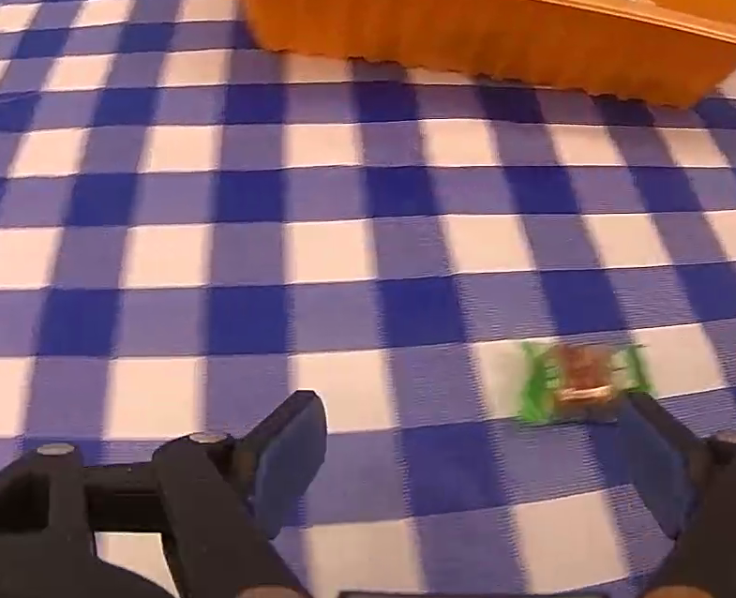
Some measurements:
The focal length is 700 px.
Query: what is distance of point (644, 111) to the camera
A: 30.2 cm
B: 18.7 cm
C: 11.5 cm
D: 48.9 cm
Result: A
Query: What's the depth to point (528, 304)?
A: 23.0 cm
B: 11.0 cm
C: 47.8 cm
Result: A
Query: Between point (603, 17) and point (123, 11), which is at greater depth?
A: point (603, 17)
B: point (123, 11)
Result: B
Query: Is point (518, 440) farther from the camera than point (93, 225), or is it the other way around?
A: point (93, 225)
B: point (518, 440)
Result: A
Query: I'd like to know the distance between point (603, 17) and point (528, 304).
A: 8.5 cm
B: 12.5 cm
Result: B
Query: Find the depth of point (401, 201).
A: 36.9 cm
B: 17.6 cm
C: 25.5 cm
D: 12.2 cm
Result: C
